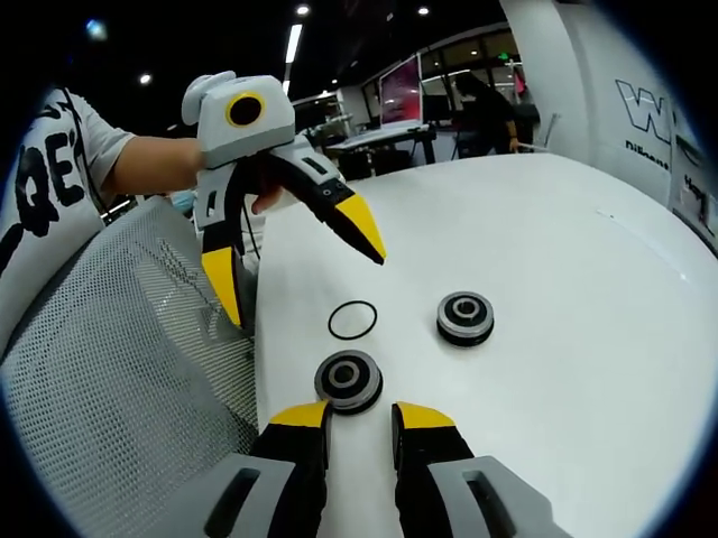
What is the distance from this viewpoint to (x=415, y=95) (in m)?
0.497

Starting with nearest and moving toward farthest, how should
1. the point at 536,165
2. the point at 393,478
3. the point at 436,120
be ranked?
the point at 393,478
the point at 536,165
the point at 436,120

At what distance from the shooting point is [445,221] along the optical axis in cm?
30.6

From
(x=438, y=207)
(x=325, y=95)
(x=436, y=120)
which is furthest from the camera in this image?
(x=325, y=95)

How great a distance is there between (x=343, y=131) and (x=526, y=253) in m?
4.075

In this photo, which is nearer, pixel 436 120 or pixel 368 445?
pixel 368 445

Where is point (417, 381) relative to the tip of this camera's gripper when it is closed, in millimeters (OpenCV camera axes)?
(33, 2, 18)

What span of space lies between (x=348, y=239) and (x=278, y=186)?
96 millimetres

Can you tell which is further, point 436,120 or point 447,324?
point 436,120

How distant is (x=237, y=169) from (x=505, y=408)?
25.4 cm

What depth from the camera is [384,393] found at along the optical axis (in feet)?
0.467

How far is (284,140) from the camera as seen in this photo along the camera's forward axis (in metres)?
0.159

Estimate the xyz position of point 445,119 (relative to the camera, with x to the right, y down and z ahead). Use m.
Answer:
(0.919, -1.803, 2.002)

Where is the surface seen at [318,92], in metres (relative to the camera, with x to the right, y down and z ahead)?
(-0.914, -4.023, 3.686)

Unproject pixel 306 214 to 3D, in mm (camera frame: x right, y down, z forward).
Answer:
(-109, -138, 447)

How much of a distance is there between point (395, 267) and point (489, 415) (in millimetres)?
171

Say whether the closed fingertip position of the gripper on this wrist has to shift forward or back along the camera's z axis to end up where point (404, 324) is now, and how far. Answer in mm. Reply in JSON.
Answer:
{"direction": "forward", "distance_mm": 60}

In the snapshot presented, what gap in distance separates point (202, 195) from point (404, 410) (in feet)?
0.615

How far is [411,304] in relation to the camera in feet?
0.657

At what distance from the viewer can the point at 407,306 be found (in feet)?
0.654

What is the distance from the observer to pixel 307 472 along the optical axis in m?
0.054

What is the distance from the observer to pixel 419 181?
1.569 ft

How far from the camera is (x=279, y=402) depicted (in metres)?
0.150

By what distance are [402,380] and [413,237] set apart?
19.2 centimetres

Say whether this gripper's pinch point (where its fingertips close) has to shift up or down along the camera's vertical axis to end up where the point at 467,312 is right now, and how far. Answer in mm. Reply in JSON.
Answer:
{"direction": "up", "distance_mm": 42}

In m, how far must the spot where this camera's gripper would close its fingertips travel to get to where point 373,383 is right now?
0.009

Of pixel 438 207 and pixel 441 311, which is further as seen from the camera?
pixel 438 207
